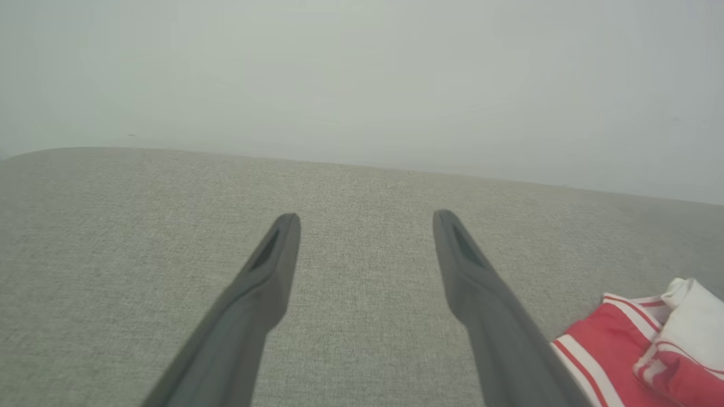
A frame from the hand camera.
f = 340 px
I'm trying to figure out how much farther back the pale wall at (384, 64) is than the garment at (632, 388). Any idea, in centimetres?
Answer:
31.3
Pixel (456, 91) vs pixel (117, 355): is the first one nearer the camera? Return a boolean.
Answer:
false
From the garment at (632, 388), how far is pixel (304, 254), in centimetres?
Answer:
22.5
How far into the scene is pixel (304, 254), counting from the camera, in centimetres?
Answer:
25.9
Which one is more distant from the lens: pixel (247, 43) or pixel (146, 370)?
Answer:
pixel (247, 43)
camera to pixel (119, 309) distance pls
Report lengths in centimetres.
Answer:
20.8
